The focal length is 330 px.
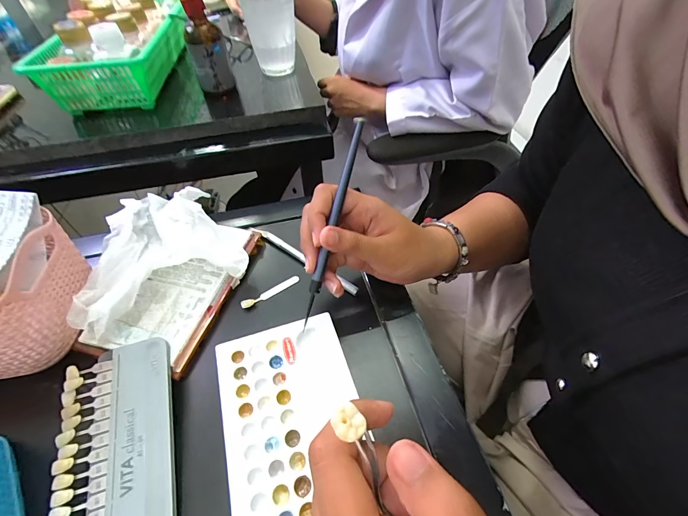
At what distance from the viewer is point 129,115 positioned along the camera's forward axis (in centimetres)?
38.6

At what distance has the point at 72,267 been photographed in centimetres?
26.4

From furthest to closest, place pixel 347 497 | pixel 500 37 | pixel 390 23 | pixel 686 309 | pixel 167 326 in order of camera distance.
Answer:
1. pixel 390 23
2. pixel 500 37
3. pixel 167 326
4. pixel 686 309
5. pixel 347 497

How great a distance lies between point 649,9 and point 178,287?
0.356 m

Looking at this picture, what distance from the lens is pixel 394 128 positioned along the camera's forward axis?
556 millimetres

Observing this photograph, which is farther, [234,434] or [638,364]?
[234,434]

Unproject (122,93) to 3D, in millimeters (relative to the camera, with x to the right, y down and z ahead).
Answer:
(-250, -185, 370)

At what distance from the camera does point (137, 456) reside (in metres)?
0.208

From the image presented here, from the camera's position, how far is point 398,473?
0.107 metres

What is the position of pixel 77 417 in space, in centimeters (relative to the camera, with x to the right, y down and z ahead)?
(-17.8, 10.7, 21.9)

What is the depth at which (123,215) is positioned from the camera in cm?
29.2

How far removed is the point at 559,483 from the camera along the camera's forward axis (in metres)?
0.304

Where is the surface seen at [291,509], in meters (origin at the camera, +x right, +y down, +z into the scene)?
(-0.031, 0.147, 0.192)

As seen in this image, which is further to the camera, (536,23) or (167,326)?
(536,23)

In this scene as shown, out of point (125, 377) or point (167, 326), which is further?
point (167, 326)

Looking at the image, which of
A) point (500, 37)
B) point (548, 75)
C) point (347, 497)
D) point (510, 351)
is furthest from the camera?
point (548, 75)

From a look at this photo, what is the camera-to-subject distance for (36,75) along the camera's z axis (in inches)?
13.39

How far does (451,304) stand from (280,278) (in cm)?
20.6

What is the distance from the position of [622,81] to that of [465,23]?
347 mm

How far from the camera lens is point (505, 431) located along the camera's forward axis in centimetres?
38.2

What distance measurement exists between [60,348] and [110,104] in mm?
283

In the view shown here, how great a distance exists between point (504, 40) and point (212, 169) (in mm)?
417

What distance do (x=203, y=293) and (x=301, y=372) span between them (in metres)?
0.113
